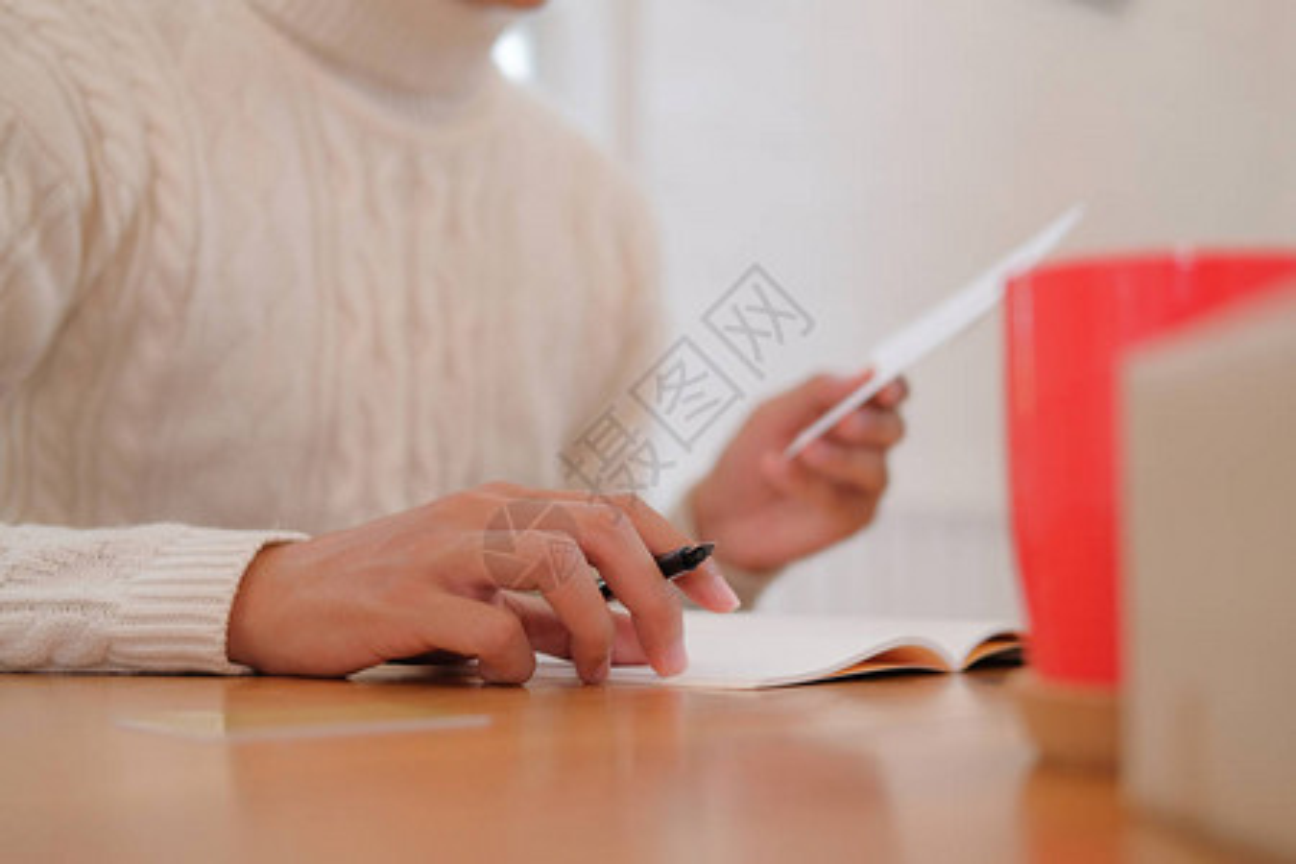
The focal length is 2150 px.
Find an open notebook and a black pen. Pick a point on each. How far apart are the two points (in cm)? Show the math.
Open notebook: at (816, 652), depth: about 81.9 cm
Black pen: at (672, 565), depth: about 81.3 cm
Offset in the image plane: about 6.4 cm
Depth offset = 81.9 - 81.3 = 0.6 cm
Straight-line distance = sqrt(offset in the image plane^2 + depth offset^2) = sqrt(6.4^2 + 0.6^2) = 6.4 cm
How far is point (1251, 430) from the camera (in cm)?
46.7
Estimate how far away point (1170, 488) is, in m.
0.485
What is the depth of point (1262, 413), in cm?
46.4
